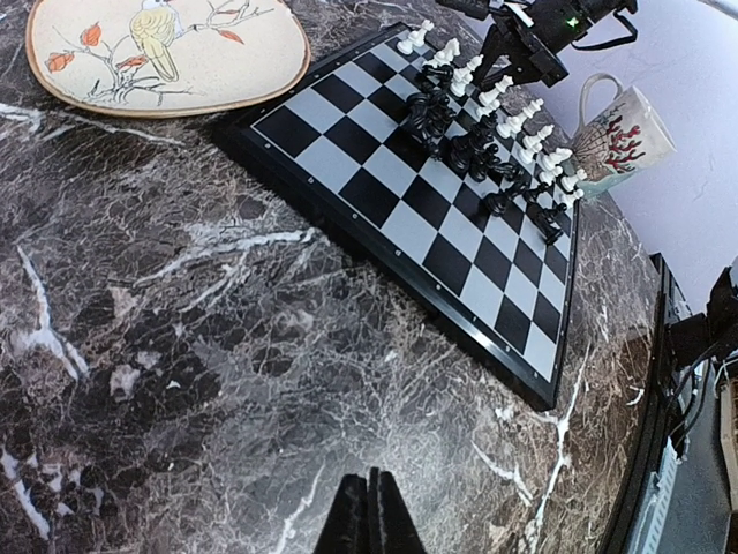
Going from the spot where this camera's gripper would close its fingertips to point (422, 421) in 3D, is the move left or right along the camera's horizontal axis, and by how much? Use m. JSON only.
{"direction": "right", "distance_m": 0.033}

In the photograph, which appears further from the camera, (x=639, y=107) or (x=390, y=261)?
(x=639, y=107)

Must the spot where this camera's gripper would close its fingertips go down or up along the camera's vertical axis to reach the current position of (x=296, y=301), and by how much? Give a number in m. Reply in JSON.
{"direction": "up", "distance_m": 0.042}

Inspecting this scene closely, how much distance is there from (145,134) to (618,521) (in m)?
0.47

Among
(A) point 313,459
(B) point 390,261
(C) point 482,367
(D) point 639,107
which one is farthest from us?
(D) point 639,107

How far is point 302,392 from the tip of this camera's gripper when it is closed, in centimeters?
9.5

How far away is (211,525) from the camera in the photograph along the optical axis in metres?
0.14

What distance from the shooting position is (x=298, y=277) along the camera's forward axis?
0.21m

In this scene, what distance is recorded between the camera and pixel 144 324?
0.16 m

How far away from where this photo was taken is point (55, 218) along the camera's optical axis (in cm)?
15.1

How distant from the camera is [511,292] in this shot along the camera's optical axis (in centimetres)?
26.1

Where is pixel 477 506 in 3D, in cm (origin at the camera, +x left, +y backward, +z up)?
(-7.1, -20.2, -13.5)

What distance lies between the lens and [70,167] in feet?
0.54

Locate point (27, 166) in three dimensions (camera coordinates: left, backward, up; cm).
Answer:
(17.3, -15.0, 5.8)

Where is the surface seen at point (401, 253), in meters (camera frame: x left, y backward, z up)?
(-0.024, -0.225, 0.014)

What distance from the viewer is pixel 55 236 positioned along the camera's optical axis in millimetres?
149

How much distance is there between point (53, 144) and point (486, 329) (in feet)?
0.90

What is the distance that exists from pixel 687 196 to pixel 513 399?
543 mm

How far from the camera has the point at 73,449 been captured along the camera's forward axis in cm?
12.2

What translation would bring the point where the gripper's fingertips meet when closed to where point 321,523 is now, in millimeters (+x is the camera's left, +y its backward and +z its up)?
(20, -68, -60)

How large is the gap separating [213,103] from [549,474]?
32.8 centimetres

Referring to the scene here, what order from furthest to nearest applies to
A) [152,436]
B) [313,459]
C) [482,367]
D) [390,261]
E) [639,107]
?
1. [639,107]
2. [482,367]
3. [390,261]
4. [313,459]
5. [152,436]

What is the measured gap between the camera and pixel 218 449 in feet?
0.50

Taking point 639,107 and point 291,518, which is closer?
point 291,518

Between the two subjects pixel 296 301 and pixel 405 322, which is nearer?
pixel 296 301

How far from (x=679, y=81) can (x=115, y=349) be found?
724 mm

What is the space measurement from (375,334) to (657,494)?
0.39 m
